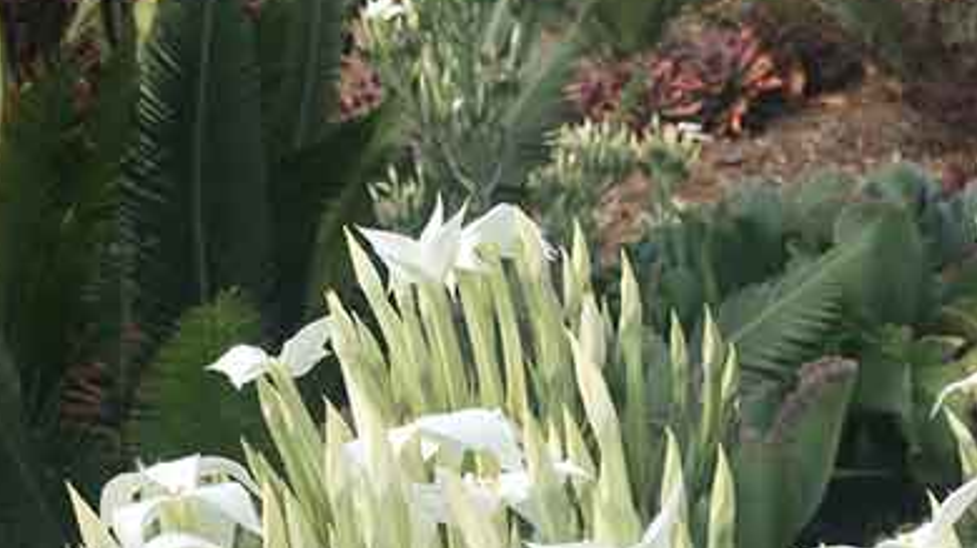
What's the distance to the cycad frond @ 199,143 from the camera position? Round it.

3.5 m.

